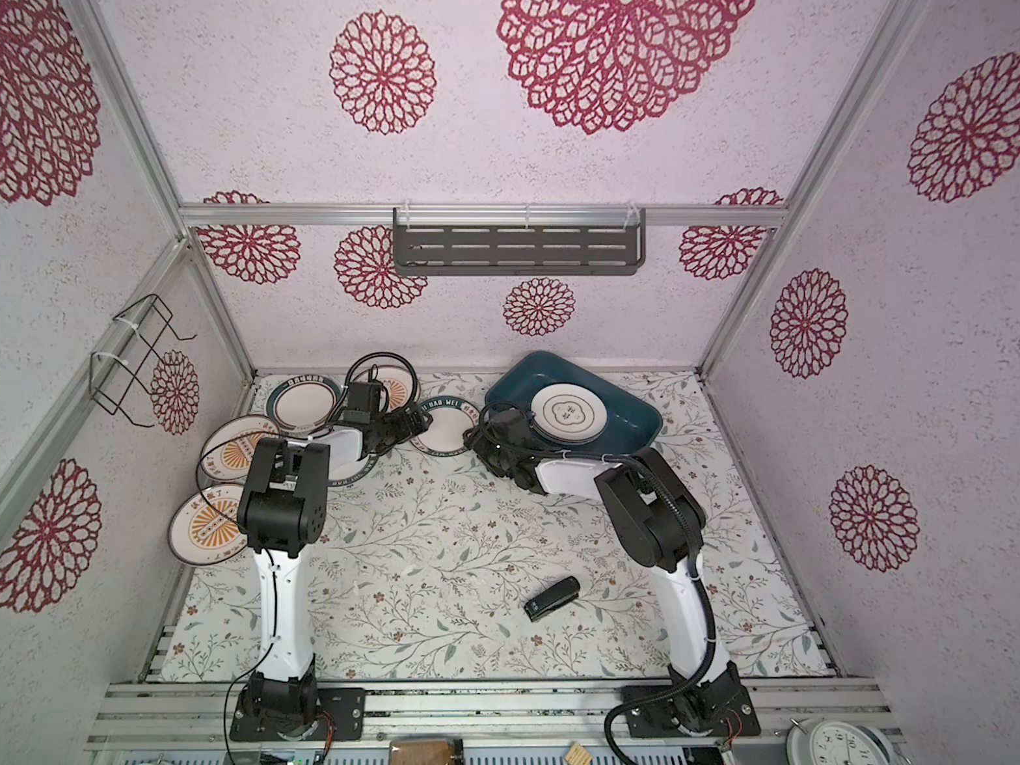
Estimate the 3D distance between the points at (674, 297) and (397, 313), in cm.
65.4
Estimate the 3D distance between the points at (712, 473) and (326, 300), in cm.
94.7
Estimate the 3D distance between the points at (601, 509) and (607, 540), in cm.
7.0
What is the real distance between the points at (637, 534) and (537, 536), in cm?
38.2
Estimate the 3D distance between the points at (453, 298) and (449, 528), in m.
0.528
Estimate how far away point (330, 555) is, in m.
0.929
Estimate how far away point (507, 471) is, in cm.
90.5
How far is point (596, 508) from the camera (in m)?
0.996
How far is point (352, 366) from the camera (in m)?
0.892
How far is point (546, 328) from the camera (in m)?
1.211
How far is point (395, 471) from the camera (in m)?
1.051
